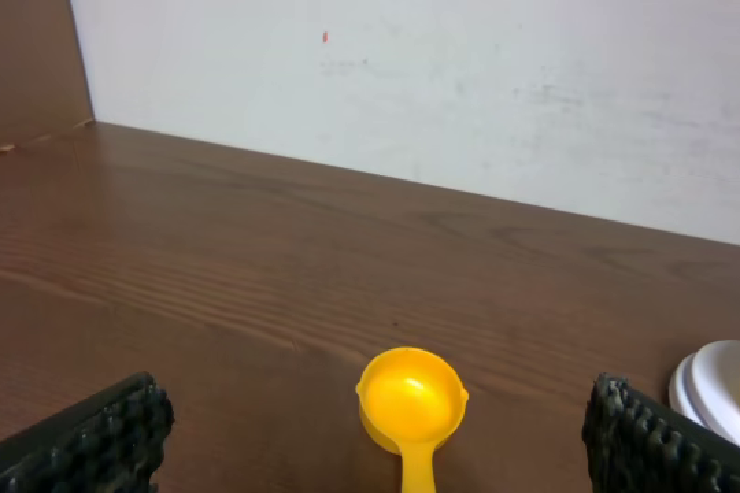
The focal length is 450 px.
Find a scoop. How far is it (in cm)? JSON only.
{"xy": [411, 392], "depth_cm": 29.9}
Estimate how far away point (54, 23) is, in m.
0.568
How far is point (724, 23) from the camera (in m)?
0.475
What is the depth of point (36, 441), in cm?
6.4
